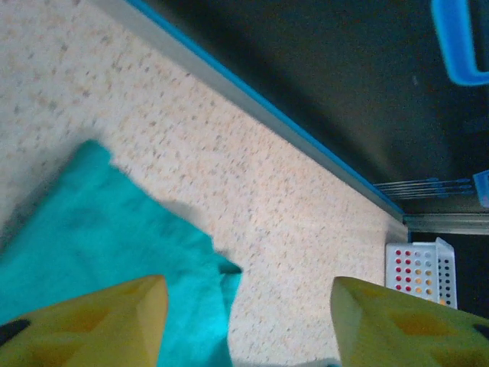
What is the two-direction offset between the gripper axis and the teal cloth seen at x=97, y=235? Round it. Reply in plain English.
To center the teal cloth seen at x=97, y=235 on the tool axis, the gripper moves 8 cm to the left and 2 cm down.

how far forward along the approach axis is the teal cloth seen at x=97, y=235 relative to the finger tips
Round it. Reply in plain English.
Moving straight along its axis, the tool tip reaches the level of the teal cloth seen at x=97, y=235 after 6 cm.

